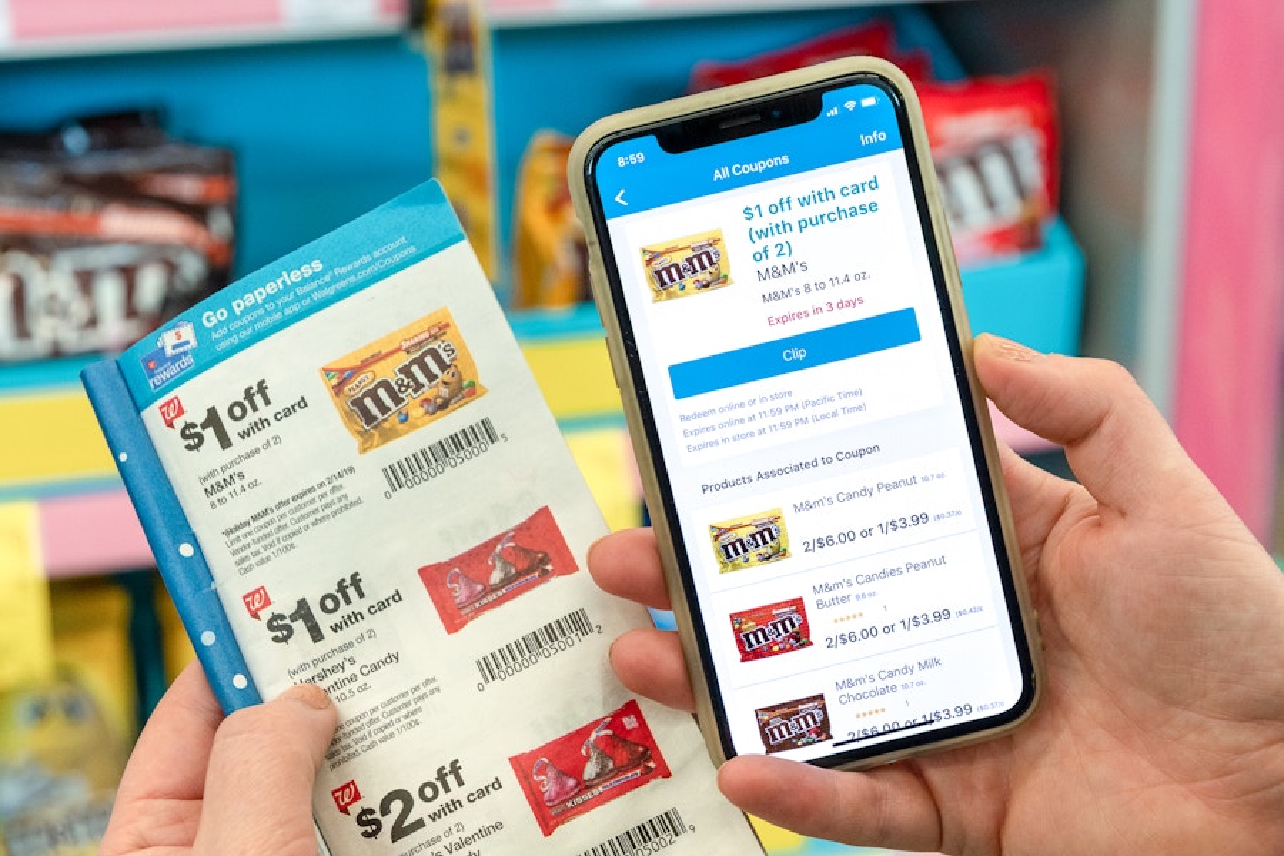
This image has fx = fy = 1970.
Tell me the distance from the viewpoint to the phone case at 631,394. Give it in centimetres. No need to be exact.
Depth: 40 centimetres.
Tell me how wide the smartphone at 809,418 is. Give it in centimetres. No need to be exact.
About 7 centimetres, judging by the image.
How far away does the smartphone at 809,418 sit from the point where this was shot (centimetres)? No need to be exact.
I'd say 41 centimetres.
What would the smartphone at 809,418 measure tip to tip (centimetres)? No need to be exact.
14 centimetres or so.
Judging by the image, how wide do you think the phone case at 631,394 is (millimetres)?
About 72 millimetres.
